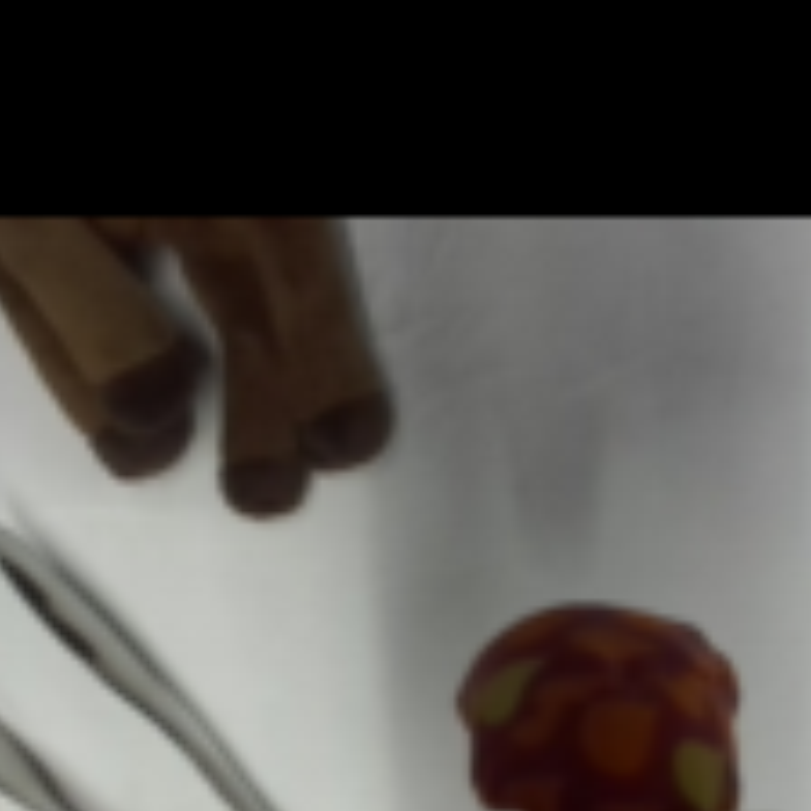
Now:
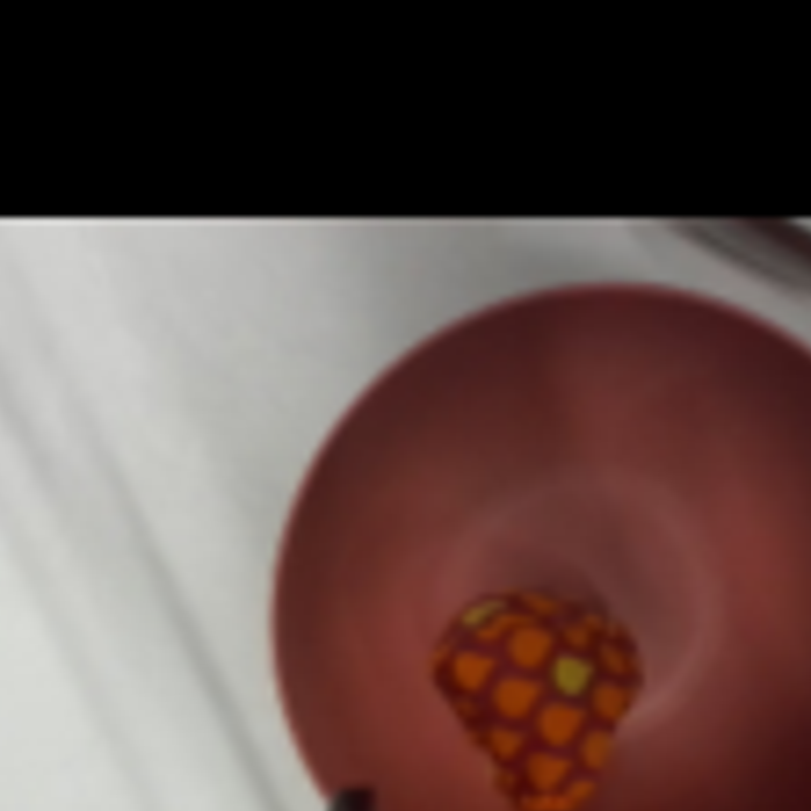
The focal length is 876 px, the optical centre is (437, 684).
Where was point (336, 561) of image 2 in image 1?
out of view
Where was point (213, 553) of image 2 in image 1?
out of view
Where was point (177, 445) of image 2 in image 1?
out of view
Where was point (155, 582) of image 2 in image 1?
out of view
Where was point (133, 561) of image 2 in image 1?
out of view
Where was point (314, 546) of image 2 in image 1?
out of view
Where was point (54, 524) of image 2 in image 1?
out of view
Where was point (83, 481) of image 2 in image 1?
out of view
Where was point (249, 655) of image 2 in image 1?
out of view
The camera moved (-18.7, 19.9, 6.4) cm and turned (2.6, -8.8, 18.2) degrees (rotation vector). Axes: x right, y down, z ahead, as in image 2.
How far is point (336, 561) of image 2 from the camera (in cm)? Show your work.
In image 1: out of view, so can't triangulate
Estimated depth ≈ 25.3 cm
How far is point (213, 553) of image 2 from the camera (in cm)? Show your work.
In image 1: out of view, so can't triangulate
Estimated depth ≈ 29.6 cm
